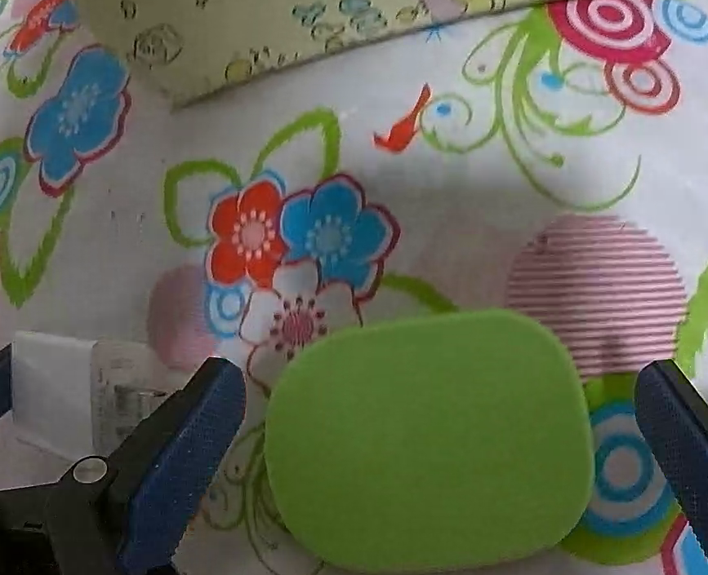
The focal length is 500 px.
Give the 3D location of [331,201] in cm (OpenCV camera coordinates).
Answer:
(-0.8, -2.9, 16.9)

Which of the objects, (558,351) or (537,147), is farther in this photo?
(537,147)

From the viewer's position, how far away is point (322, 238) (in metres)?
0.166

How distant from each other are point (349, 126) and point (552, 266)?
88 mm

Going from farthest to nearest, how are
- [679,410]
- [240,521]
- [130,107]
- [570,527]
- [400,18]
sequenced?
[130,107]
[400,18]
[240,521]
[570,527]
[679,410]

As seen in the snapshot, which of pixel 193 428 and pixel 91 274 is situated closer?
pixel 193 428

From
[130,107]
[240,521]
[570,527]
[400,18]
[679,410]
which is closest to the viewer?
[679,410]

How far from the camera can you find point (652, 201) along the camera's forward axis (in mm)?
140

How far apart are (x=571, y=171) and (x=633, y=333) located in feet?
0.188

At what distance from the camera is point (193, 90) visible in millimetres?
188

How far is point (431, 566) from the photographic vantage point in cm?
12.1

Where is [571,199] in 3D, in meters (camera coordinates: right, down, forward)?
(0.069, -0.028, 0.148)

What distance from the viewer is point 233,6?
0.151m

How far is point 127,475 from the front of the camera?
0.078 m

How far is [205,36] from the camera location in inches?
6.37

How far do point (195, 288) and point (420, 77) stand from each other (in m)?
0.114

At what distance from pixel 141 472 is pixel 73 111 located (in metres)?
0.221

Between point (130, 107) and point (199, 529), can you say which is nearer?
point (199, 529)

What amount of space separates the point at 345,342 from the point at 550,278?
64 mm

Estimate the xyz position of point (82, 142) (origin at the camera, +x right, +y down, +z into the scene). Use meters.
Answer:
(-0.137, -0.066, 0.215)

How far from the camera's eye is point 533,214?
0.492ft

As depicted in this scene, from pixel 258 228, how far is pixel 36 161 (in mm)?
151

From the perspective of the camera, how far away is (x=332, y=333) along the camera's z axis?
0.508 feet
